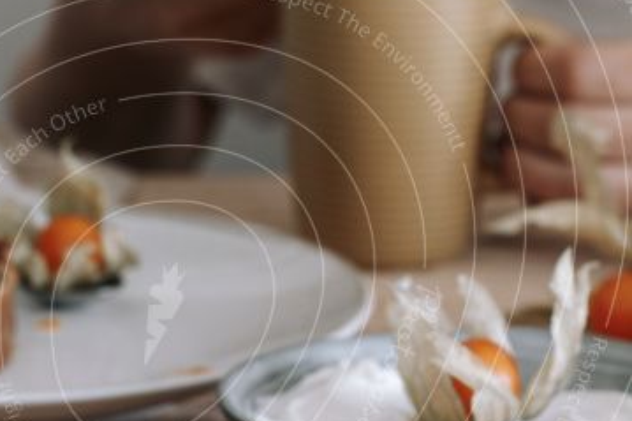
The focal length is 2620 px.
Camera-wise, the ceramic mug or the dried papery husk leaf at (x=562, y=332), which is closer?
The dried papery husk leaf
